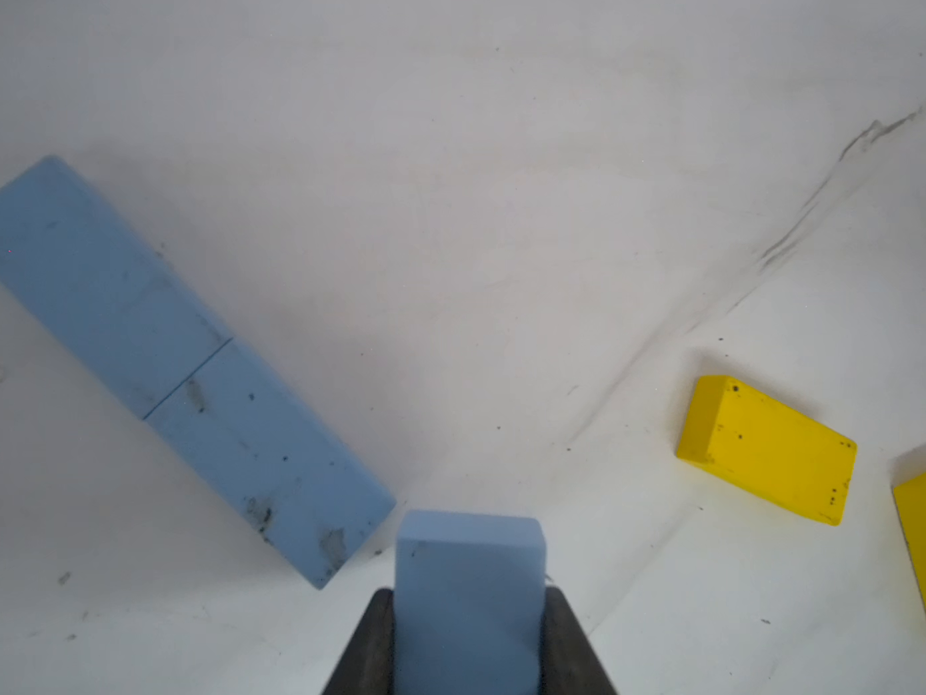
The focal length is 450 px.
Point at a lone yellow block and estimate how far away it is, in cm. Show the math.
Pixel: (769, 449)
Opposite edges: (688, 409), (848, 487)
Size in pixels = √((848 - 688)² + (487 - 409)²) = 178 px
Physical size ≈ 6.2 cm
Distance = focal length × physical size / size in pixels = 450 × 6.2 / 178 = 15.7 cm
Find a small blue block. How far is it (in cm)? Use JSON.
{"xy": [469, 595], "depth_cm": 8.0}
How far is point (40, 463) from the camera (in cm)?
11.6
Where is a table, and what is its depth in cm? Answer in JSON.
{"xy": [457, 145], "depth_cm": 15.0}
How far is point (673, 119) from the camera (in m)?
0.172
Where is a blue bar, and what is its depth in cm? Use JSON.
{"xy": [164, 366], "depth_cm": 11.2}
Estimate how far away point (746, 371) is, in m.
0.170
